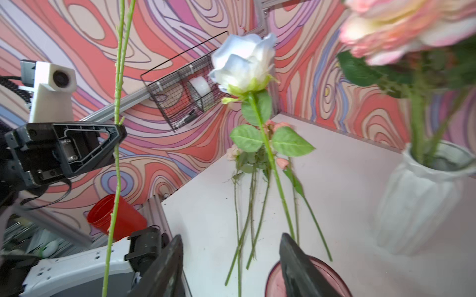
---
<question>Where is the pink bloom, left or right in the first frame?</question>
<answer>Right.</answer>
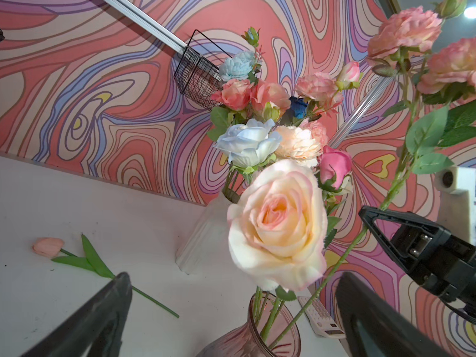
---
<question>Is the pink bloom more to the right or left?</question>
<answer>Right.</answer>
